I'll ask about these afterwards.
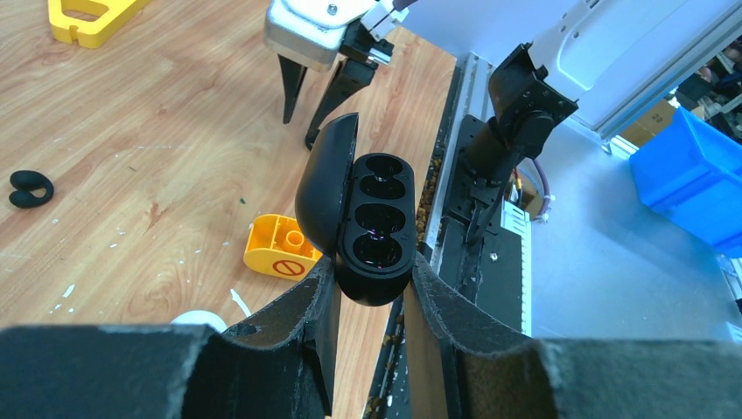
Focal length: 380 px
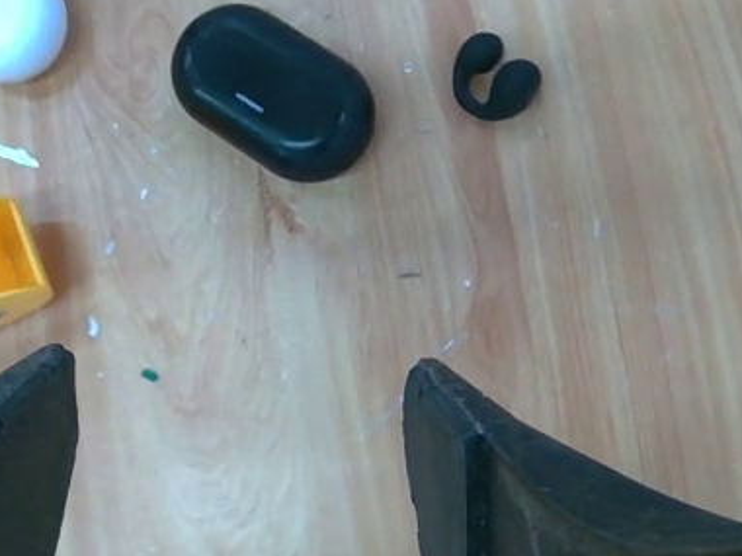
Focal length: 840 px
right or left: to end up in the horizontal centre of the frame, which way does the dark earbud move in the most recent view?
left

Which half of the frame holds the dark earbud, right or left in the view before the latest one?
left

